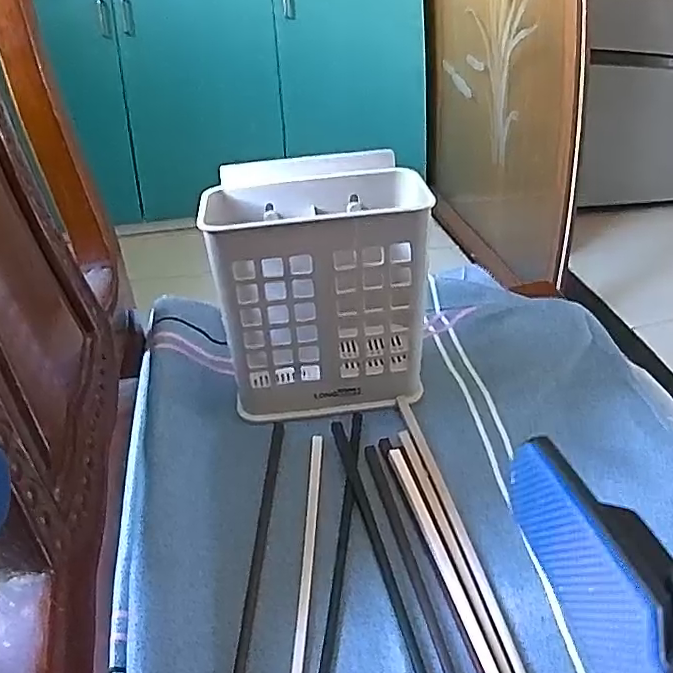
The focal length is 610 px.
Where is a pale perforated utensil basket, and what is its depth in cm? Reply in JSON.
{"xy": [313, 244], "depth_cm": 38.0}
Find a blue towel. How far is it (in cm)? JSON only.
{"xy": [624, 429], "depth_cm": 36.9}
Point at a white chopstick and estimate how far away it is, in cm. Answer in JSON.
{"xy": [313, 492], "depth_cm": 37.4}
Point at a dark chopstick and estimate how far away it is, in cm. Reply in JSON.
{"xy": [274, 456], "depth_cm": 41.0}
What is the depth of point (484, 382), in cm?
44.3
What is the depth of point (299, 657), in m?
0.271
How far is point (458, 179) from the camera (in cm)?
161.5
